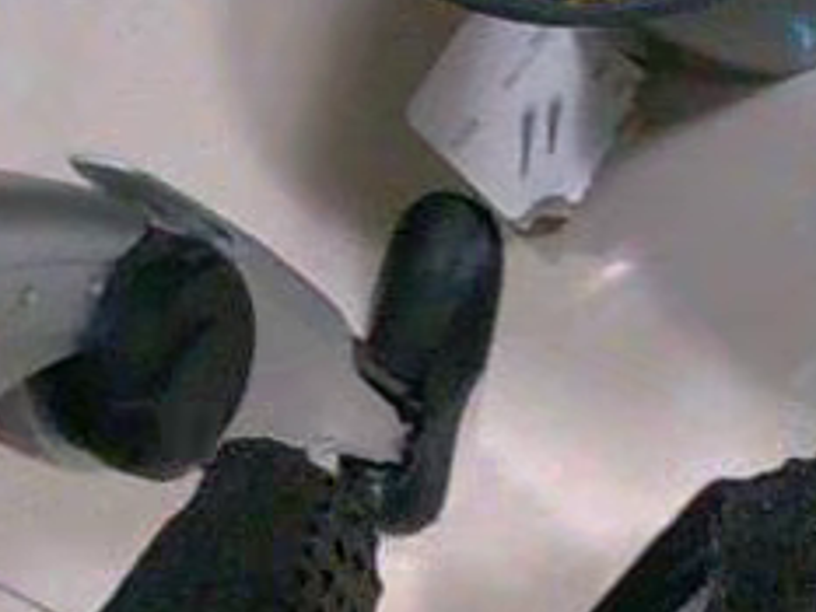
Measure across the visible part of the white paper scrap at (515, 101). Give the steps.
Physical span ≈ 9.3 cm
Edges: (443, 54), (604, 160)
Apparent span = √((604 − 443)² + (160 − 54)²) = 193 px
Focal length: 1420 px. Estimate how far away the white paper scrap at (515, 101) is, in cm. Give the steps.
Distance = focal length × physical span ÷ apparent span = 1420 × 9.3 ÷ 193 = 68.4 cm
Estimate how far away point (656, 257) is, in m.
0.69
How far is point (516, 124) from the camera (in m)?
0.67
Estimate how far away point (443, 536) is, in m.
0.73
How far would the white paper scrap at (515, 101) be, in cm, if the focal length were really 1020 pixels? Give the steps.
Distance = focal length × physical span ÷ apparent span = 1020 × 9.3 ÷ 193 = 49.2 cm
